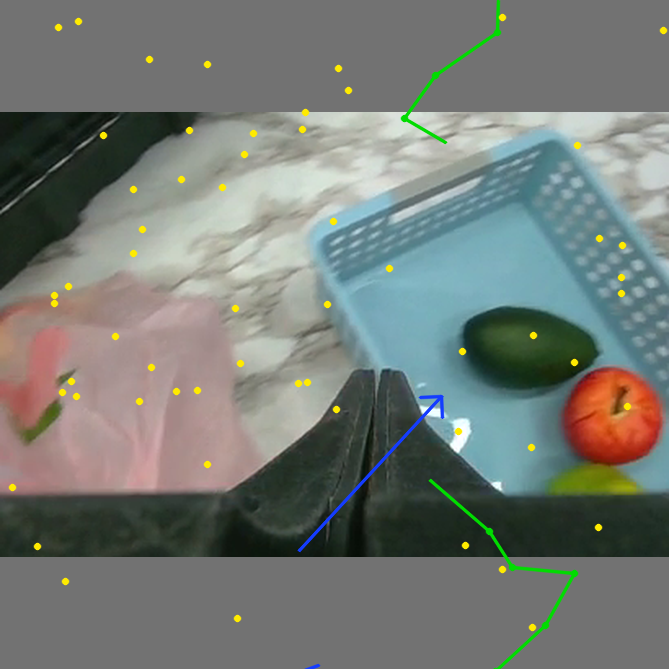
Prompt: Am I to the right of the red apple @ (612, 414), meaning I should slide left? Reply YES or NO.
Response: NO

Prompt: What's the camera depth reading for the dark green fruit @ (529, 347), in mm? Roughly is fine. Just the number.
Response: 423

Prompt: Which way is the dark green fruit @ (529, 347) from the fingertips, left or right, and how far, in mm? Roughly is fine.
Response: right: 89

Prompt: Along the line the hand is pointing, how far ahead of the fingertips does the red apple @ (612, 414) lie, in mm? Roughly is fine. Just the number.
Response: 128

